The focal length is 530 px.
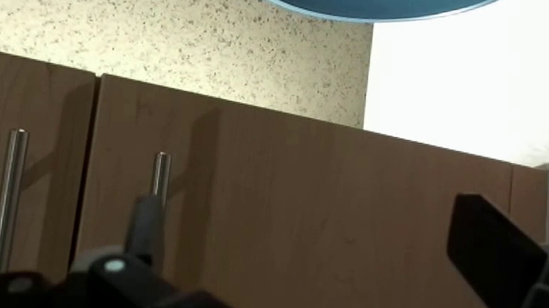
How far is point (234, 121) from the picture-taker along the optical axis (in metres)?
0.411

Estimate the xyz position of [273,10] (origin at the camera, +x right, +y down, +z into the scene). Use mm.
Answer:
(-3, -211, 792)

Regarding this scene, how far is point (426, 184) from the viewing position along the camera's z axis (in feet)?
1.650

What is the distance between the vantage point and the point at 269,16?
0.791 metres

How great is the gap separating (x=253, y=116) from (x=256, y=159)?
0.111 feet

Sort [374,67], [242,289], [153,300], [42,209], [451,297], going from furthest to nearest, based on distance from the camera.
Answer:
[374,67] → [451,297] → [242,289] → [42,209] → [153,300]

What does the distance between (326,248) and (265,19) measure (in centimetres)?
44.1

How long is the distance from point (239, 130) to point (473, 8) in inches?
14.71

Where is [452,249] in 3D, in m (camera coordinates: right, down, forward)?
(0.052, 0.029, 0.167)

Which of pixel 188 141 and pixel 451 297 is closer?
pixel 188 141

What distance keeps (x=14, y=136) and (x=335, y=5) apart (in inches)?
19.23

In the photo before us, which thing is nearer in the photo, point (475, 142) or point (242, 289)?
point (242, 289)

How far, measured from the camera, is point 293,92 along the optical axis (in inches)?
31.54

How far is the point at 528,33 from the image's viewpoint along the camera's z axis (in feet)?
2.106

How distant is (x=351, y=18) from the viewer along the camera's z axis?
2.327ft

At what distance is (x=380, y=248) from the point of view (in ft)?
1.549

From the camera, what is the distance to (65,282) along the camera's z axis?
113 mm

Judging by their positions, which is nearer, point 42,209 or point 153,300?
point 153,300

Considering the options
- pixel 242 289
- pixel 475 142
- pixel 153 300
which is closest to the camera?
pixel 153 300

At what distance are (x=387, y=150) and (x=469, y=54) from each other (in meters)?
0.288

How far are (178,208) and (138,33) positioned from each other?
1.246 ft

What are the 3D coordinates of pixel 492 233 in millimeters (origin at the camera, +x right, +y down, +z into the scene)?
(55, 20, 144)

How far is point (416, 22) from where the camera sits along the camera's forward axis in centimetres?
79.2
